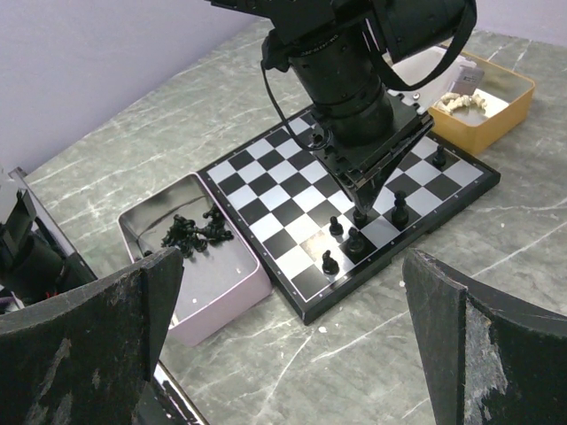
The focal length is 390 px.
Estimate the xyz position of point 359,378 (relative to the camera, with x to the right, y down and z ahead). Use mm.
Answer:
(69, 151, 346)

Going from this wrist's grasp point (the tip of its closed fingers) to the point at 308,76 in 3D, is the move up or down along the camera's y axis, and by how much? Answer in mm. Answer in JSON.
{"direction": "up", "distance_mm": 115}

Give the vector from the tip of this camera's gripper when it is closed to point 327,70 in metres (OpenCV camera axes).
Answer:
(0.027, -0.117, 0.115)

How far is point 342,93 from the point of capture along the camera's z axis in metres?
0.28

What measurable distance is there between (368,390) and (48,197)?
57.0cm

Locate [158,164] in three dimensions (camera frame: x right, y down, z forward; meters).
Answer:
(-0.196, -0.076, 0.617)

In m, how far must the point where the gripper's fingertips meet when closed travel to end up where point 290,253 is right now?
0.28

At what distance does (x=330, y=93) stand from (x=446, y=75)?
0.382ft

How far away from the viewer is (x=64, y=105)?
69.7cm

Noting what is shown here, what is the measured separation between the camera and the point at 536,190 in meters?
0.42

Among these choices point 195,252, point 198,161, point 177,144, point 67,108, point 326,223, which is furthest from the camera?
point 67,108

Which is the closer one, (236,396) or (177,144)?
(236,396)

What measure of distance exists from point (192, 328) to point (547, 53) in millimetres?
633

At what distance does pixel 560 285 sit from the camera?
0.35 metres

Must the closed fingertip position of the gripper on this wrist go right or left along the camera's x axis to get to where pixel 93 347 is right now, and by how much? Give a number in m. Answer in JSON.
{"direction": "left", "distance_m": 0.047}

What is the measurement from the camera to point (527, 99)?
462mm

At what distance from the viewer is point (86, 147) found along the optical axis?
0.70 m

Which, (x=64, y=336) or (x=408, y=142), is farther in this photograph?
(x=408, y=142)

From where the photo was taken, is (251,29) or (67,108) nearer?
(67,108)

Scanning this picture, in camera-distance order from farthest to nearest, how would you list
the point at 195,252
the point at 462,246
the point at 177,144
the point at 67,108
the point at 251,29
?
the point at 251,29 → the point at 67,108 → the point at 177,144 → the point at 195,252 → the point at 462,246

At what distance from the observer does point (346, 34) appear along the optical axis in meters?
0.25

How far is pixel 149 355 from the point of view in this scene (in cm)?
12.2

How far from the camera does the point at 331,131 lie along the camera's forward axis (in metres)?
0.33

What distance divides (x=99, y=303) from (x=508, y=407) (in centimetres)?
9.2

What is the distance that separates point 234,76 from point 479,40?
435 mm

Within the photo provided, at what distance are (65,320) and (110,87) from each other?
0.75m

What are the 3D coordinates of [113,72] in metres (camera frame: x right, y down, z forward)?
(-0.313, -0.260, 0.726)
